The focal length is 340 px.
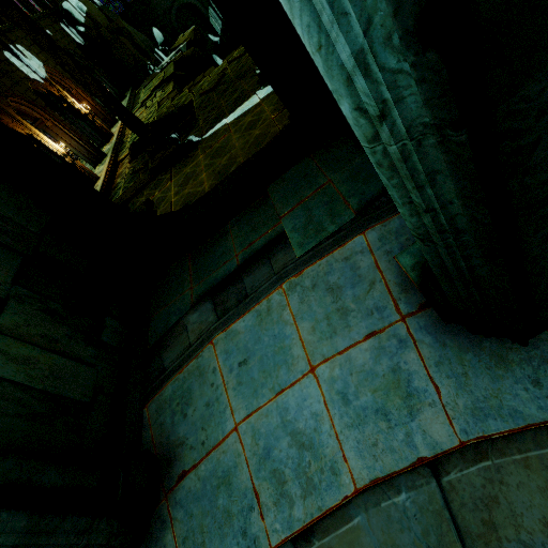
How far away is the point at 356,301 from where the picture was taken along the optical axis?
3086 mm

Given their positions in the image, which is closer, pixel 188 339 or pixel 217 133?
pixel 188 339

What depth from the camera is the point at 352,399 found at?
2674 mm

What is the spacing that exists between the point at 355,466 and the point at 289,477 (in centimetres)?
55

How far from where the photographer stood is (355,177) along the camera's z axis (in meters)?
3.86

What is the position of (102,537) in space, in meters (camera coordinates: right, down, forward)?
(-1.33, 2.05, 2.95)

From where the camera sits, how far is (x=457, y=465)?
82.2 inches

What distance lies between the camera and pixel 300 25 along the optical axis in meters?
0.91

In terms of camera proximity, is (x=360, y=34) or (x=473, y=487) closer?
(x=360, y=34)

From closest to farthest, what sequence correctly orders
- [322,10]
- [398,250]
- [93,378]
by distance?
[322,10]
[398,250]
[93,378]

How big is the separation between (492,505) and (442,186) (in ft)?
5.95

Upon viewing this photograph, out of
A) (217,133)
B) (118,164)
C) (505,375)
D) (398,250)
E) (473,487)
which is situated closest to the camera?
(473,487)

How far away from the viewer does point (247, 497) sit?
2816mm

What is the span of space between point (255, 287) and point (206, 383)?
1140mm

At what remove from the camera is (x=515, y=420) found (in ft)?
6.60

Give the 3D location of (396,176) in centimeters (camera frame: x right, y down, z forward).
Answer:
(48, -39, 129)

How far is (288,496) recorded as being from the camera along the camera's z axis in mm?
2625

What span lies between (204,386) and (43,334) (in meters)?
1.80

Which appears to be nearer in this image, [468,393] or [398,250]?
[468,393]

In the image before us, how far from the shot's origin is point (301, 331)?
3.30 meters

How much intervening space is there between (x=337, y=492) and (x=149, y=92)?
27.5 m

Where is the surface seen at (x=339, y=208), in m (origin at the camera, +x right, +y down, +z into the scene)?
(0.76, -0.76, 3.83)

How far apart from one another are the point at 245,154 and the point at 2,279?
533cm
